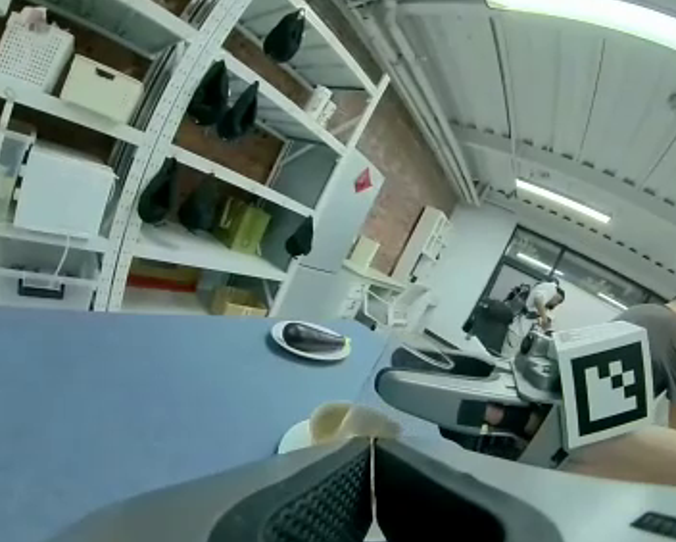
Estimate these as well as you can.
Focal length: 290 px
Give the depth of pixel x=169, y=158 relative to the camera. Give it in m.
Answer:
~1.03 metres
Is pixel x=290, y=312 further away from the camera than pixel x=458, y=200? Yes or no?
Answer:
no
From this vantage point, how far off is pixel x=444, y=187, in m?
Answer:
~4.31 metres
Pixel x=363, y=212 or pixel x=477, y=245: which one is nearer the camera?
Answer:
pixel x=363, y=212
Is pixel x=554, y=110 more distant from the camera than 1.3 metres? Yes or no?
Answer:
yes
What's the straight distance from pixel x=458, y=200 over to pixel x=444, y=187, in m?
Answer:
~0.75 metres
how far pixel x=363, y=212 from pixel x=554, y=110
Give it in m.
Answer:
~2.00 metres
